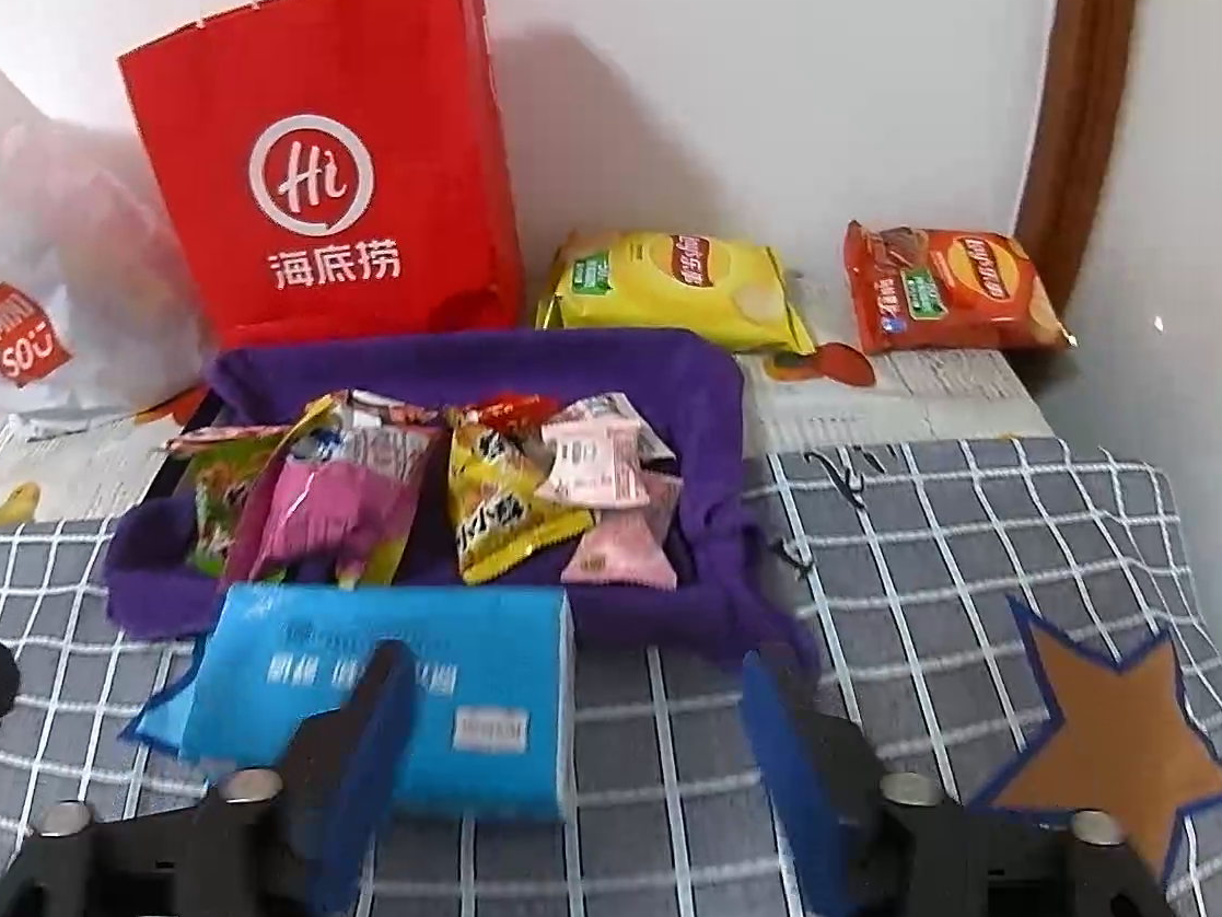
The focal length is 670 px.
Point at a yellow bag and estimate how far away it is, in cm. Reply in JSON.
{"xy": [717, 289], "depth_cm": 45.2}
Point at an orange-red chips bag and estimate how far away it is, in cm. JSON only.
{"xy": [929, 289], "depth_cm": 44.7}
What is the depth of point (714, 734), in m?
0.28
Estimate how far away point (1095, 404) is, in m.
0.47
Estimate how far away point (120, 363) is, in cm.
41.8
